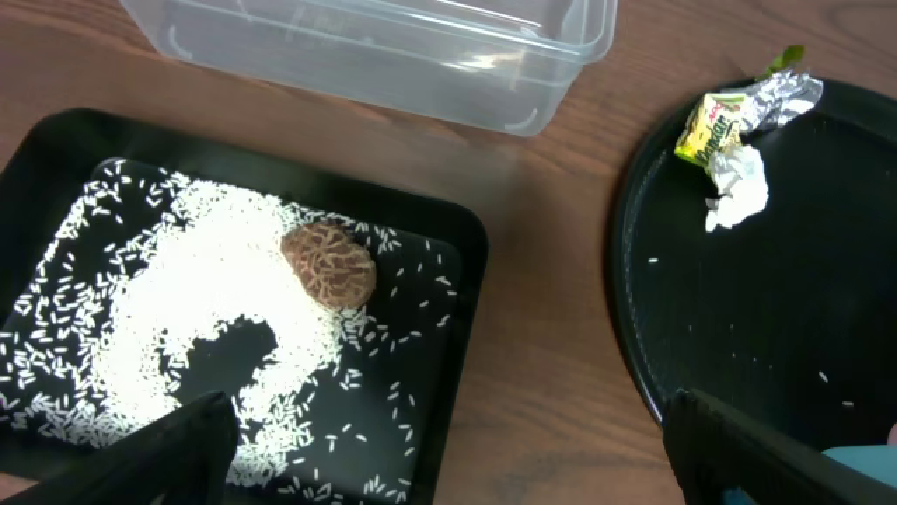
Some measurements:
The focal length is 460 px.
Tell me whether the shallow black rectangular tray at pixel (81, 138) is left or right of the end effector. left
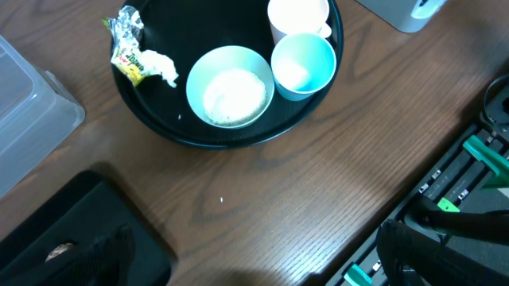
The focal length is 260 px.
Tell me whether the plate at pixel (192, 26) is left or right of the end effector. left
